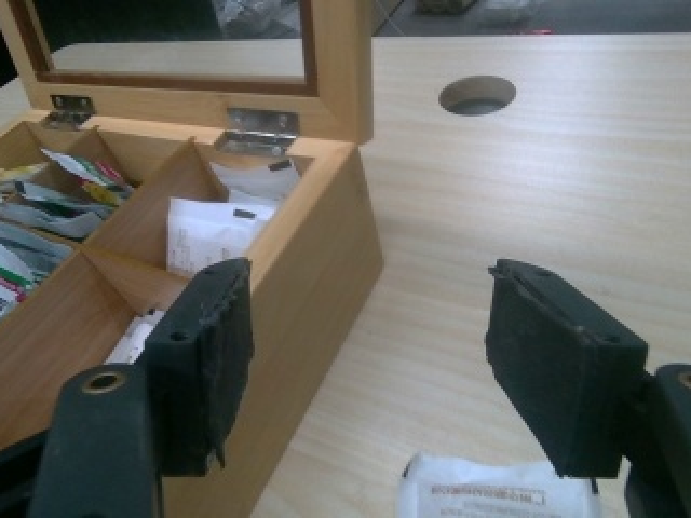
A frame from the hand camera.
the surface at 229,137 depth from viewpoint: 0.21 m
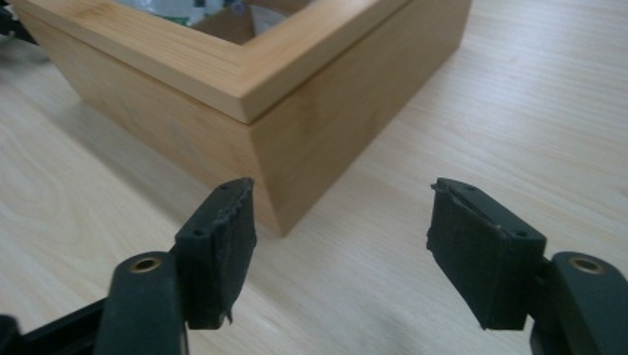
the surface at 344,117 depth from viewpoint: 0.16 m
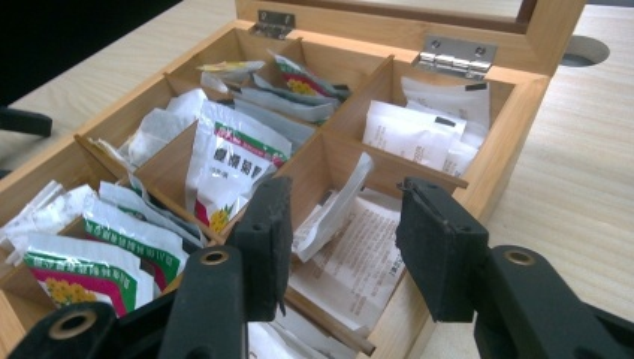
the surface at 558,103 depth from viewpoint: 0.24 m
